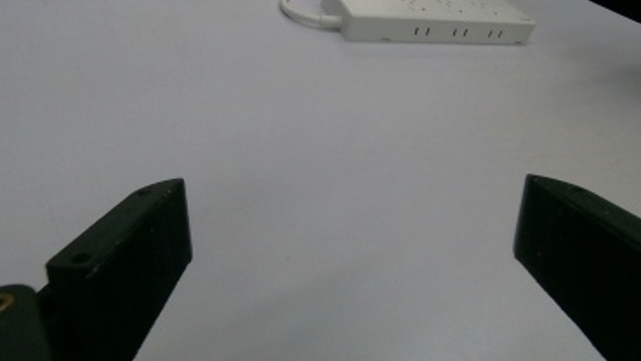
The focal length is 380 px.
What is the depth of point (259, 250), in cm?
18.0
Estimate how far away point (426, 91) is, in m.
0.310
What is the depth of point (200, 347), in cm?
14.6
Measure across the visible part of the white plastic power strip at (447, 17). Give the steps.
Real span ≈ 22.6 cm
Edges: (323, 8), (534, 24)
Apparent span = √((534 - 323)² + (24 - 8)²) = 212 px
